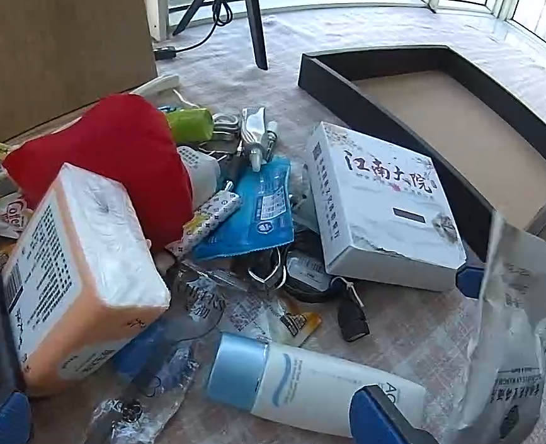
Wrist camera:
[request] Which is at a greater distance from the camera, the spot at [260, 88] or the spot at [283, 196]? Use a full sentence.
[reply] Measured from the camera, the farther of the spot at [260, 88] and the spot at [283, 196] is the spot at [260, 88].
[request] Measure how much further back the spot at [176, 77] is relative to the spot at [56, 381]. Use a full sentence.
[reply] The additional distance from the camera to the spot at [176, 77], beyond the spot at [56, 381], is 9.7 in.
[request] The spot at [482, 308] — depth? Use a full sentence.
[reply] Relative to the camera, the spot at [482, 308] sits at a depth of 4.6 in.
[request] Camera-to-spot at [278, 281] range? Use a full sentence.
[reply] Measured from the camera, the spot at [278, 281] is 9.9 in away.
[request] Estimate how far the spot at [176, 77] lies from the spot at [283, 196] in the physical scene. Use a full sentence.
[reply] From the spot at [283, 196] to the spot at [176, 77] it is 9.4 in.
[request] Depth reading at the spot at [269, 4]? Tell me briefly.
[reply] The spot at [269, 4] is at a depth of 25.5 in.
[request] The spot at [482, 308] is how far from the spot at [278, 281]? Use a full sentence.
[reply] Measured in 3D, the distance from the spot at [278, 281] to the spot at [482, 308] is 6.0 in.
